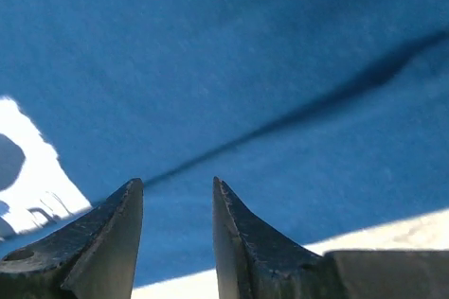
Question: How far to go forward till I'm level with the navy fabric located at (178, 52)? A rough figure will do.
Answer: 0.09 metres from the fingertips.

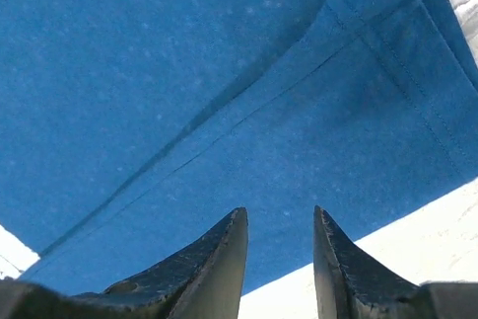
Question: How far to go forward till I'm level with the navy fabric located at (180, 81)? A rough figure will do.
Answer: 0.07 metres from the fingertips.

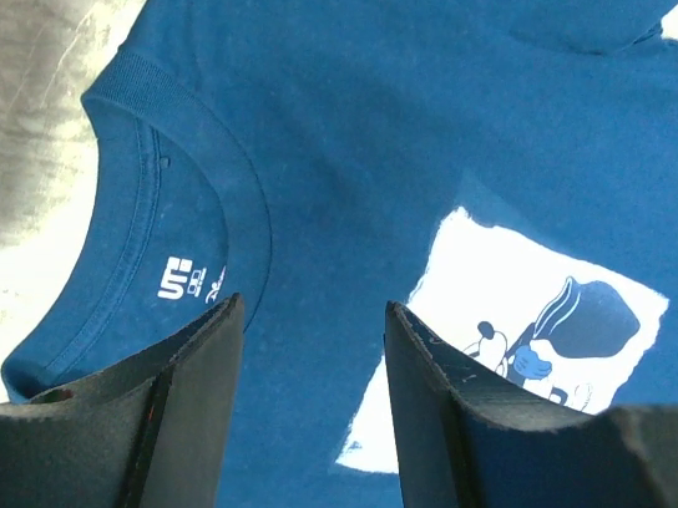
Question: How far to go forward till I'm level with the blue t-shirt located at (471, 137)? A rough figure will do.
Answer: 0.13 metres from the fingertips.

